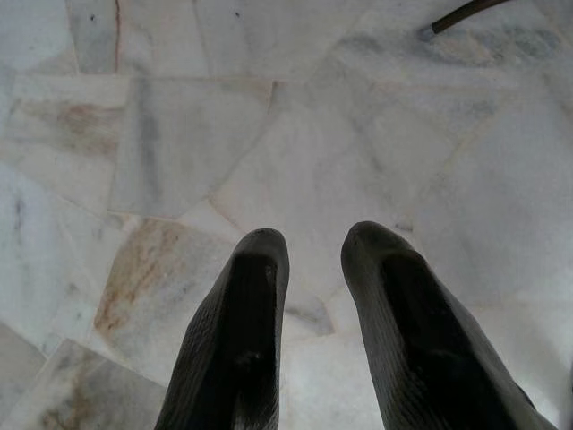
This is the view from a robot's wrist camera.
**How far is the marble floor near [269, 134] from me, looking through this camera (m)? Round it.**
0.78

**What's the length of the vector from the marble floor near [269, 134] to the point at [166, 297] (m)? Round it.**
0.42

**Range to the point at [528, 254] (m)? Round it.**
0.64

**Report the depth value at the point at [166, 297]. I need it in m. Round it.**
0.79

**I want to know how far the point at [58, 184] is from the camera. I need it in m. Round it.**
0.89

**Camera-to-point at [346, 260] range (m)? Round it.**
0.10

